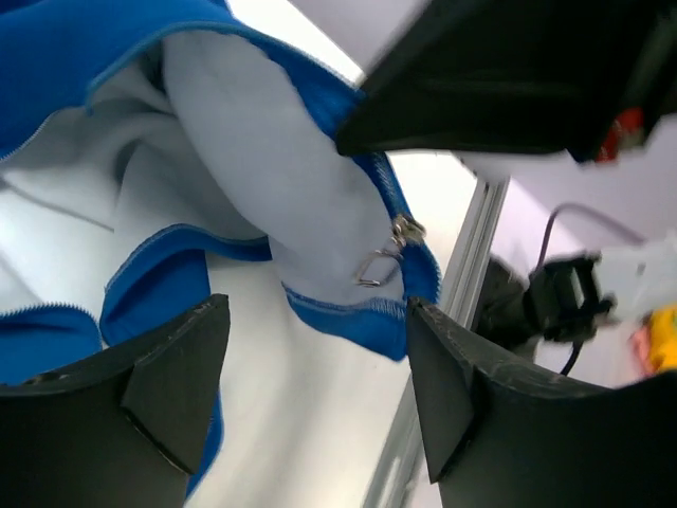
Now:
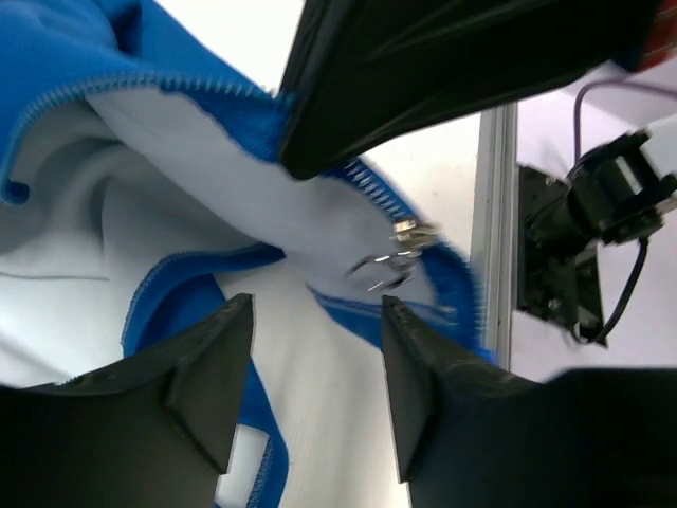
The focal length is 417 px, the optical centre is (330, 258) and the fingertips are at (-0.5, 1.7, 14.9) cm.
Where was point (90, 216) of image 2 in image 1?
[115, 168]
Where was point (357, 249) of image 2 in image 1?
[352, 243]
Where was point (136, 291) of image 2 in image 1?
[141, 245]
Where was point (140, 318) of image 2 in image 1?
[134, 271]
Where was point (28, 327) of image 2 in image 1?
[22, 248]
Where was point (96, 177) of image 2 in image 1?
[132, 136]
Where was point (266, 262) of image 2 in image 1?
[250, 259]
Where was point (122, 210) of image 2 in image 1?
[144, 173]
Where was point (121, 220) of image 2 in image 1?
[141, 181]
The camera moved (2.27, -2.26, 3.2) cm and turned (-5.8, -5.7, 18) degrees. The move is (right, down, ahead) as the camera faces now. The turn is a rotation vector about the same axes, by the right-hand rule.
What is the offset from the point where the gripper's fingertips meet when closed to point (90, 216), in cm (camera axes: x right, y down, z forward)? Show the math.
Same point in image 1: (115, 168)
Lens distortion: small
Corrected for the turn = (115, 168) rotated by (5.8, 5.7, -18) degrees = (138, 192)
Parallax in x = 138 - 90 = 48 px
Pixels from centre = 138 - 330 = -192 px
Depth = (focal length × move right - pixels from centre × move ahead) / parallax = (417 × 2.27 - (-192) × 3.2) / 48 = (946.59 - (-614.4)) / 48 = 1560.99 / 48 = 32.5 cm
Right of the camera ≈ -18.9 cm
Down from the camera ≈ -3.3 cm
From the fingertips = (right, down, depth) - fingertips = (-18.9, -3.3, 32.5) - (-0.5, 1.7, 14.9) = (-18.4, -5.0, 17.6) cm
If I closed now, would that point be between the fingertips? no
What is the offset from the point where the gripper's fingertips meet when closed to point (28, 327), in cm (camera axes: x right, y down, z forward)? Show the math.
Same point in image 1: (22, 248)
Lens distortion: small
Corrected for the turn = (22, 248) rotated by (5.8, 5.7, -18) degrees = (87, 292)
Parallax in x = 87 - 28 = 59 px
Pixels from centre = 87 - 330 = -243 px
Depth = (focal length × move right - pixels from centre × move ahead) / parallax = (417 × 2.27 - (-243) × 3.2) / 59 = (946.59 - (-777.6)) / 59 = 1724.19 / 59 = 29.2 cm
Right of the camera ≈ -21.5 cm
Down from the camera ≈ 4.9 cm
From the fingertips = (right, down, depth) - fingertips = (-21.5, 4.9, 29.2) - (-0.5, 1.7, 14.9) = (-21.0, 3.2, 14.3) cm
If I closed now, would that point be between the fingertips? no
